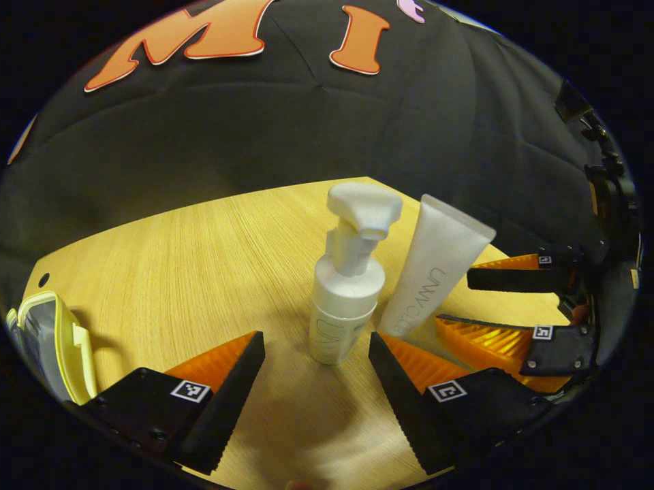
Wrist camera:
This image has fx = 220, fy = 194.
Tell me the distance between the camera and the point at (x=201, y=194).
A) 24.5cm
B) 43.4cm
B
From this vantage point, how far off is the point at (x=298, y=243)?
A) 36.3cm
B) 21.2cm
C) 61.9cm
A
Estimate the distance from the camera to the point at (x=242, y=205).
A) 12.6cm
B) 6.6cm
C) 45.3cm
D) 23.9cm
C
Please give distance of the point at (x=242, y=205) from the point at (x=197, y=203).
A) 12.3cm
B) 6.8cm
A
